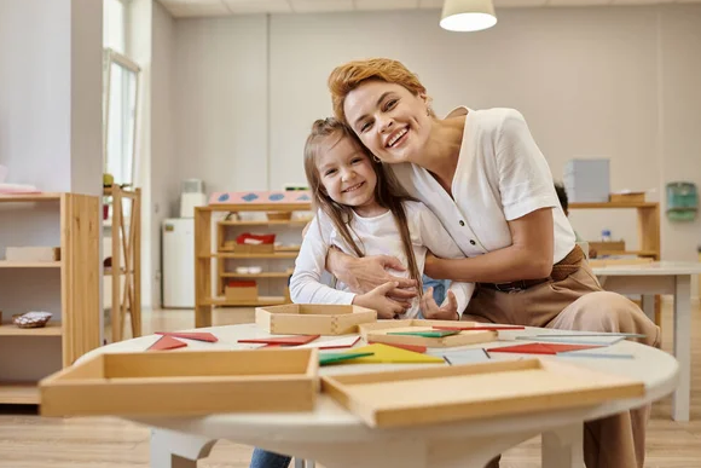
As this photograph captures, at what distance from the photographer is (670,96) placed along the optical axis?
24.4 ft

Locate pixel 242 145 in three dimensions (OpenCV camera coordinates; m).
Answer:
(-1.24, -1.01, 7.79)

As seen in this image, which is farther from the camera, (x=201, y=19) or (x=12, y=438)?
(x=201, y=19)

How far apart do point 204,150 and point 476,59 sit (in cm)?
324

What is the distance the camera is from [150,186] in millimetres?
6971

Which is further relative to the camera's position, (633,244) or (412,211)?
(633,244)

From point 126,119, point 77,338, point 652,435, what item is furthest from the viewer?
point 126,119

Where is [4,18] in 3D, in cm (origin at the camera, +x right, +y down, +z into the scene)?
(-163, -102, 320)

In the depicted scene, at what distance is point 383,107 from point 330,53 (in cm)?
644

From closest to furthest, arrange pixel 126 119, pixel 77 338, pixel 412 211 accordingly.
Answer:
pixel 412 211, pixel 77 338, pixel 126 119

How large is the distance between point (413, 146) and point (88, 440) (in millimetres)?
1785

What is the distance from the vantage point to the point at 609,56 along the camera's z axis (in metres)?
7.51

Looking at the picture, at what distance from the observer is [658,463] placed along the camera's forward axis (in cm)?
222

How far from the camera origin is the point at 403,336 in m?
1.01

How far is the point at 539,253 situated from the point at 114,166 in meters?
5.90

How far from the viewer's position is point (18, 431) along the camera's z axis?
266 centimetres

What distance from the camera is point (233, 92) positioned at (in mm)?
7788

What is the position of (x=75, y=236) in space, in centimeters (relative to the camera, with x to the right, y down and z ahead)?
(-122, 1, 301)

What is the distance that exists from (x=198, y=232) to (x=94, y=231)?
1.24 meters

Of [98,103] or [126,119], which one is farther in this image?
[126,119]

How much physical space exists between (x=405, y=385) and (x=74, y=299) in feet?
8.56

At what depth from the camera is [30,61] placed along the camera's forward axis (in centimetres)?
320

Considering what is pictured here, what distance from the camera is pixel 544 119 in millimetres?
7531
